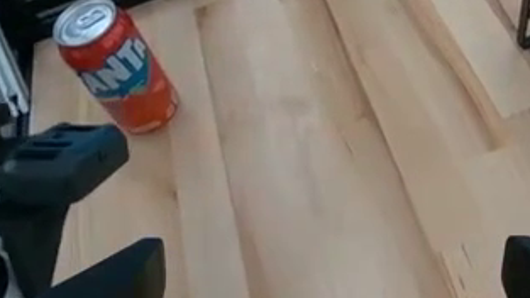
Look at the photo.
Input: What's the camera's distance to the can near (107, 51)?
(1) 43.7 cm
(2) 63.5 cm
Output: (1) 43.7 cm
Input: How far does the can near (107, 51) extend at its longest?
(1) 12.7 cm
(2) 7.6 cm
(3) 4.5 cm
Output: (1) 12.7 cm
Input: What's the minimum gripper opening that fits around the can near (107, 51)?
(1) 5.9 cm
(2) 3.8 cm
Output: (1) 5.9 cm
